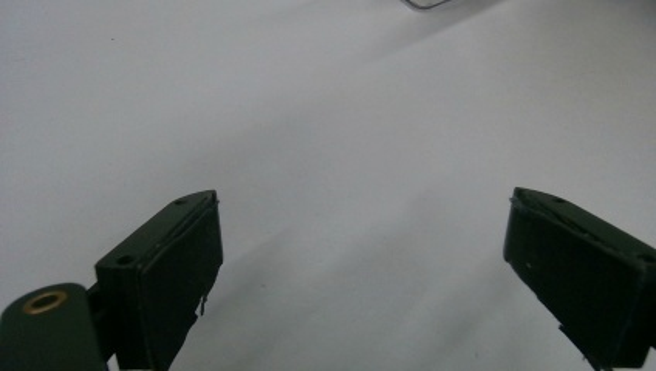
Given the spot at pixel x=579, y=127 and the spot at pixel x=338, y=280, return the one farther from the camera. Probably the spot at pixel x=579, y=127.
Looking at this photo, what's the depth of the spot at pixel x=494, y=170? 14.6 cm from the camera.
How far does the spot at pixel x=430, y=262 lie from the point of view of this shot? 12.3 cm from the camera.
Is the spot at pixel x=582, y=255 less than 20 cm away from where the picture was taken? yes
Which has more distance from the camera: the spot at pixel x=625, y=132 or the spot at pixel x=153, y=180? Looks like the spot at pixel x=625, y=132.
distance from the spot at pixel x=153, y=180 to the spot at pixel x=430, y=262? Close to 11.4 cm.
